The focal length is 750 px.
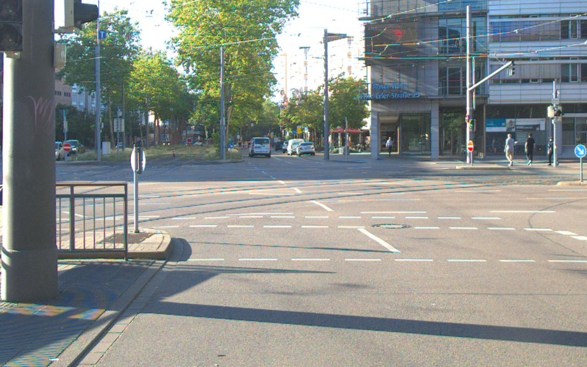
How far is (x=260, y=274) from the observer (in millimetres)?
8933

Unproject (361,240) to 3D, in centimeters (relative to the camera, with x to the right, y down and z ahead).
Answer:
(109, 87, 1225)

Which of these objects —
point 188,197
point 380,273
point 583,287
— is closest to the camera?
point 583,287

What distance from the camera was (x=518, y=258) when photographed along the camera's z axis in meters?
10.3

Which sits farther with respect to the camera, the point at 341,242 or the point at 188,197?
the point at 188,197

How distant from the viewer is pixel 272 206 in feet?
61.2

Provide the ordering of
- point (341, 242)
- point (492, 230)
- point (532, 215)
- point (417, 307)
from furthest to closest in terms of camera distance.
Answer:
point (532, 215)
point (492, 230)
point (341, 242)
point (417, 307)

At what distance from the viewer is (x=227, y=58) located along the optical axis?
75.1 m

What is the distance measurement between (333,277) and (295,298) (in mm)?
1099

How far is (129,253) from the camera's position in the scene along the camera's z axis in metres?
9.95

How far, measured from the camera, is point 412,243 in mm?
11797

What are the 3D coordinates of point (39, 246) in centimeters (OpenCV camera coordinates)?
(-246, 58, 739)

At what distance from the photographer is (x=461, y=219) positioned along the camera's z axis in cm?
1536

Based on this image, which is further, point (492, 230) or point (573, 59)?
point (573, 59)

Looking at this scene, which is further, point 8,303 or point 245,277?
point 245,277

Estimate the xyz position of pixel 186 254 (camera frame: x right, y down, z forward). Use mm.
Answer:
(-1507, 947, 10688)

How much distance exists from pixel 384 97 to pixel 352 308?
56.5 metres

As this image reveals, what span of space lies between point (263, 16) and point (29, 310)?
60.9 meters

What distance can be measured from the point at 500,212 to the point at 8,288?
479 inches

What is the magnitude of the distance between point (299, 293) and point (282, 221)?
7050 mm

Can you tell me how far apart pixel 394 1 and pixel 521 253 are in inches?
2124

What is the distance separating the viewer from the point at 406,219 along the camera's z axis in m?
15.6

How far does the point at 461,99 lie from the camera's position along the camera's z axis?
2451 inches
